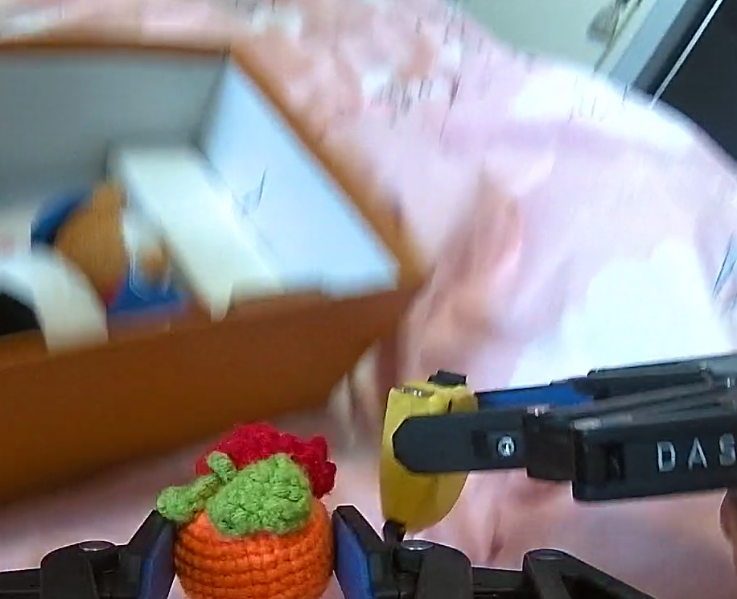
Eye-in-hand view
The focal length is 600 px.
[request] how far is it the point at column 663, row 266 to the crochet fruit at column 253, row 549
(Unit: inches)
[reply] 12.4 in
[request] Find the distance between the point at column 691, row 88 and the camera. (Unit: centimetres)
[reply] 187.1 cm
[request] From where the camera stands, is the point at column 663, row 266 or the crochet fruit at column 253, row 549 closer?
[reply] the crochet fruit at column 253, row 549
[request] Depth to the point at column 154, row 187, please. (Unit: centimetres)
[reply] 36.5 cm
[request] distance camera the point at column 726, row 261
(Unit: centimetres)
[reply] 35.8 cm
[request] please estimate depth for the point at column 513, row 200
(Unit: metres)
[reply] 0.446 m
